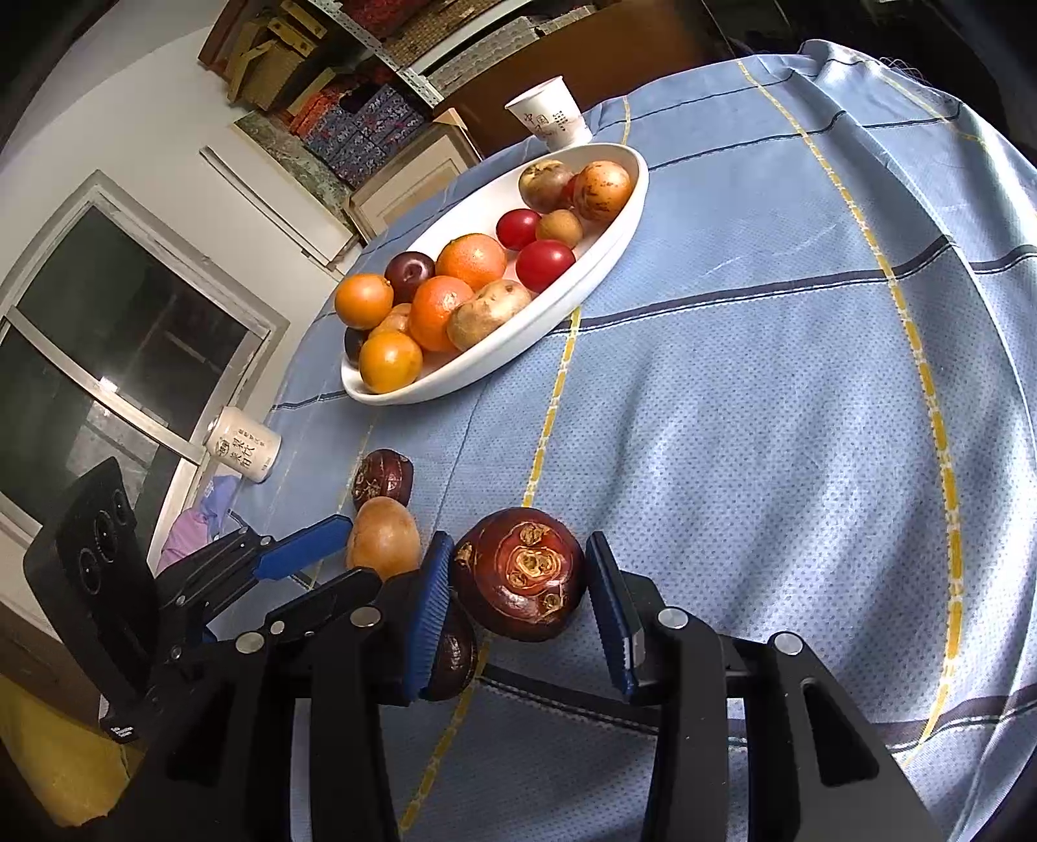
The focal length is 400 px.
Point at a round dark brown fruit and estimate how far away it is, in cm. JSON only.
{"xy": [516, 568], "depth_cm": 11.0}
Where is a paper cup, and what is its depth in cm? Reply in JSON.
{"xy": [545, 109], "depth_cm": 30.7}
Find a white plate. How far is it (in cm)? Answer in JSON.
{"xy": [480, 212], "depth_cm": 32.4}
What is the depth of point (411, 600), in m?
0.09
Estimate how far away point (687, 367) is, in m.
0.15
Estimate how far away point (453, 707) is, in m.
0.13
